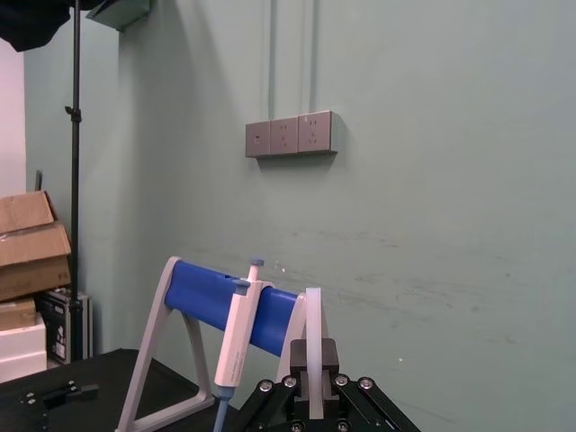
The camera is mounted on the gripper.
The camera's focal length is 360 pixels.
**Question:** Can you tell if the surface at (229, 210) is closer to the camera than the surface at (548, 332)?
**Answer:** no

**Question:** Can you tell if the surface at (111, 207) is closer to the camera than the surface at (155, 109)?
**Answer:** no

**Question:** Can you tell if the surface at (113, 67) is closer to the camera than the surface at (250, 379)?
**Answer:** no

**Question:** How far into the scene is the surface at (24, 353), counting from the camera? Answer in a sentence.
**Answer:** Its depth is about 1.43 m.

